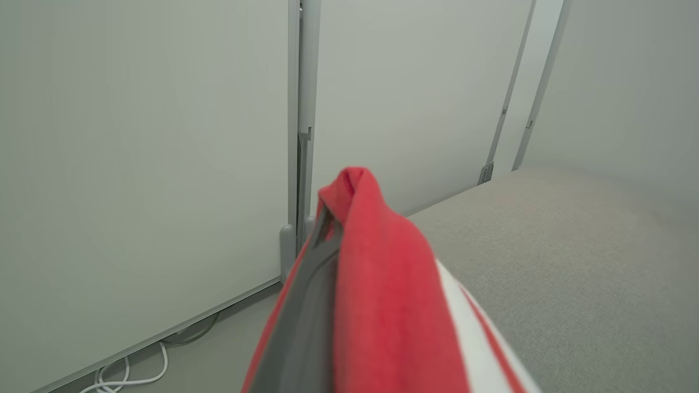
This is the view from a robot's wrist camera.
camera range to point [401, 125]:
95.7 cm
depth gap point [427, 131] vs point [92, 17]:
65.2 cm
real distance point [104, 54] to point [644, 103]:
150.9 cm
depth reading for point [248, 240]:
76.6 cm
